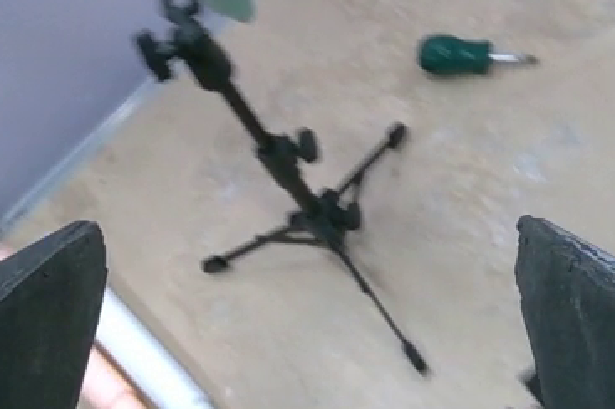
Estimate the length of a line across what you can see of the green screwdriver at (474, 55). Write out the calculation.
True size ≈ 9.2 cm
Opposite edges: (418, 55), (527, 55)
Size in the image = 527 − 418 = 109 px
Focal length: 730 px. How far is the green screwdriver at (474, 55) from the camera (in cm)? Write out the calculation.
Depth = focal length × true size / size in the image = 730 × 9.2 / 109 = 61.6 cm
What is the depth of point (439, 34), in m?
0.651
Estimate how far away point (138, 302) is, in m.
0.603
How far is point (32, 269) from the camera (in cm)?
10.4
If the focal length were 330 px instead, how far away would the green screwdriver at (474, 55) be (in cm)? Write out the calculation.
Depth = focal length × true size / size in the image = 330 × 9.2 / 109 = 27.9 cm
